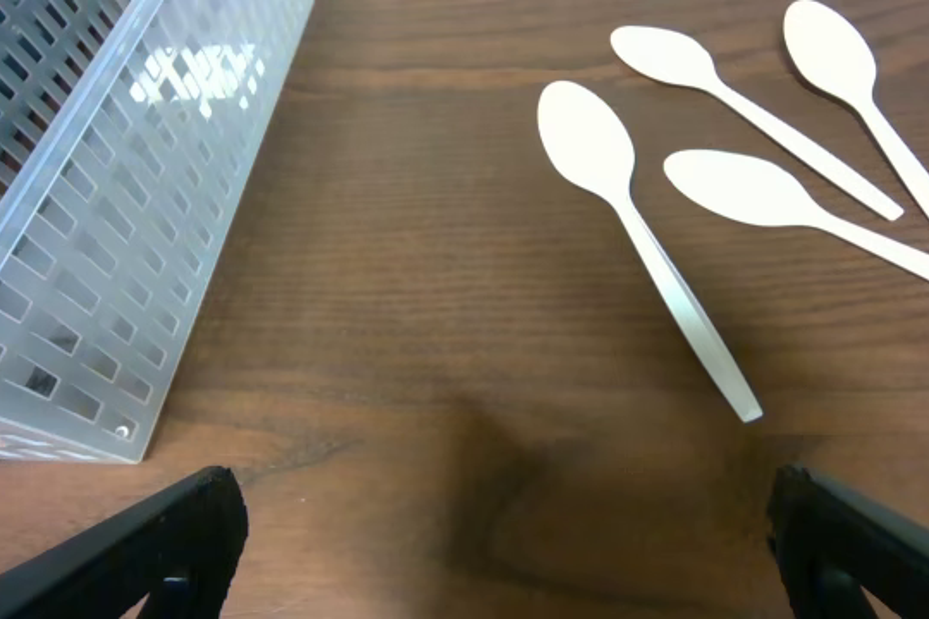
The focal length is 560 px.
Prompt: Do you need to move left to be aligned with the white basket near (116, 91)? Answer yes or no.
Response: yes

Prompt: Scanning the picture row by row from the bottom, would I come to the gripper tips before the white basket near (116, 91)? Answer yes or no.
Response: yes

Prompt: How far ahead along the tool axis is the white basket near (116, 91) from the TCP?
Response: 11.6 cm

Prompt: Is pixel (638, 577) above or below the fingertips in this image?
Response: below

